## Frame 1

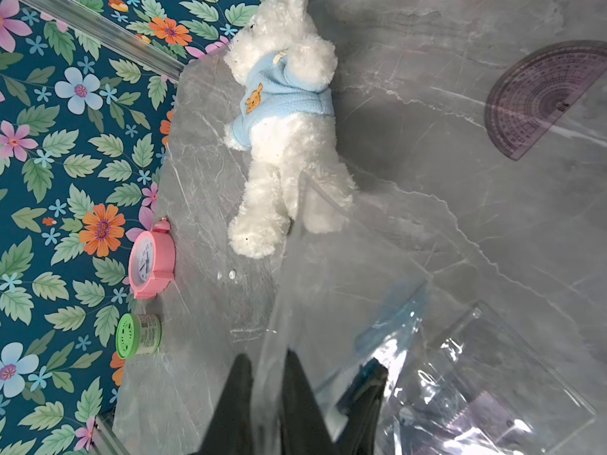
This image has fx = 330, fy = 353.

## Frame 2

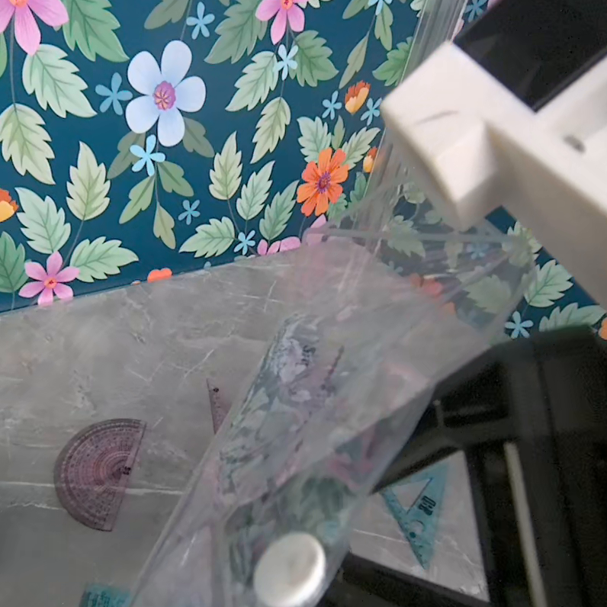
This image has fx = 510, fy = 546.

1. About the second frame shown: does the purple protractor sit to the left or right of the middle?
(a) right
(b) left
(b) left
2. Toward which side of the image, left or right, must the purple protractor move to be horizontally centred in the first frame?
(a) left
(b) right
(a) left
